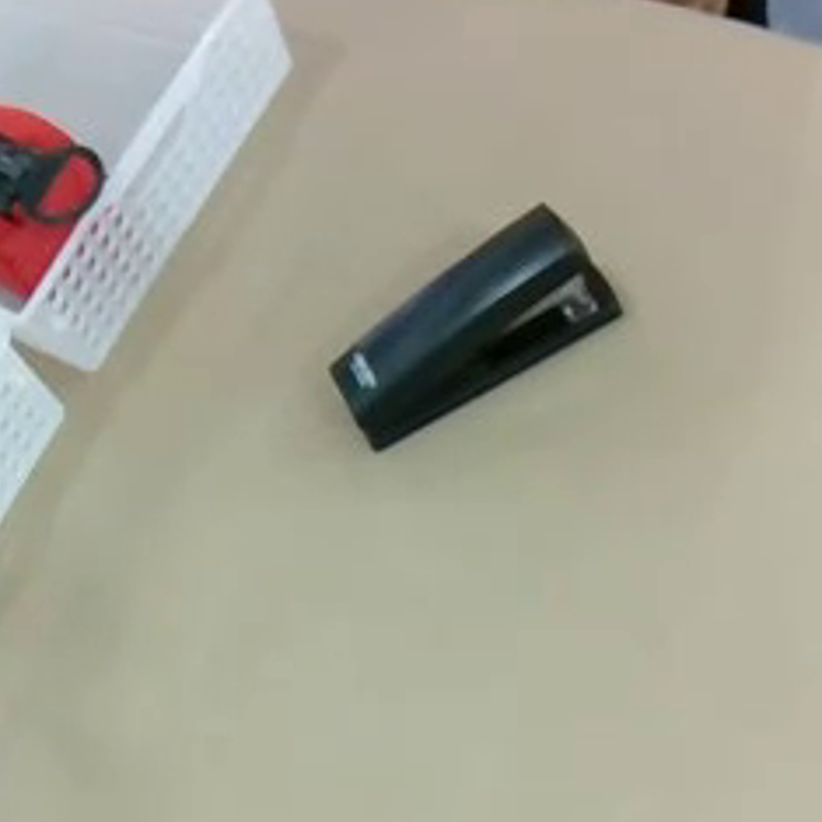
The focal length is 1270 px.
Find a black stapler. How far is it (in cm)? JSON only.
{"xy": [522, 299], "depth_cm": 47.5}
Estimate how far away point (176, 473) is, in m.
0.56
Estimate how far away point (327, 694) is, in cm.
50.0
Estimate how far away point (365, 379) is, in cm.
49.7
